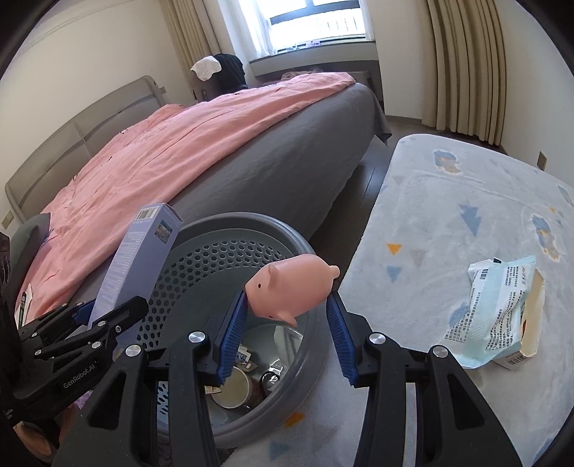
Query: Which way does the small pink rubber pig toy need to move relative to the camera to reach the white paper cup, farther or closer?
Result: farther
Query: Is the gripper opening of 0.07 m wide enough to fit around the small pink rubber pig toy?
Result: yep
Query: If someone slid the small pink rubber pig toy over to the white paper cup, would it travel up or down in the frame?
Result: down
